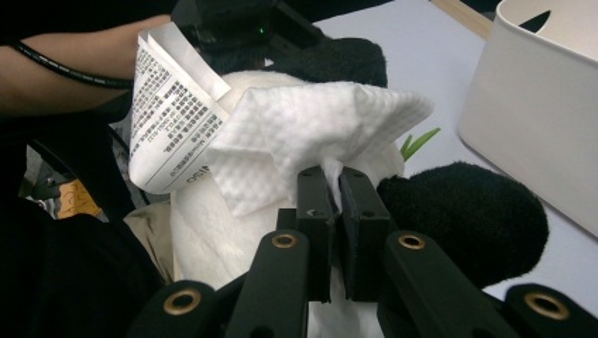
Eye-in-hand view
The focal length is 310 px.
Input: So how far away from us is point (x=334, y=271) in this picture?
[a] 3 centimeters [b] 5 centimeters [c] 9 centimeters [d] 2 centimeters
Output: c
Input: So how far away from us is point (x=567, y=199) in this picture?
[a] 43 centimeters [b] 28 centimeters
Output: b
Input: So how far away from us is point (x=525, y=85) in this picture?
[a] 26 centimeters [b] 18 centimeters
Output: a
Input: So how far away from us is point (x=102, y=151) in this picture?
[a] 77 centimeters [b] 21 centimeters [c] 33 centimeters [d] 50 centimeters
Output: d
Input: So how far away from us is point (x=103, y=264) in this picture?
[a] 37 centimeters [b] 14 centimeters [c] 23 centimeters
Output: a
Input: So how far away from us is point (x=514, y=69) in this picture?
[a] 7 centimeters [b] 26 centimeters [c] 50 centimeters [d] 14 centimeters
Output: b
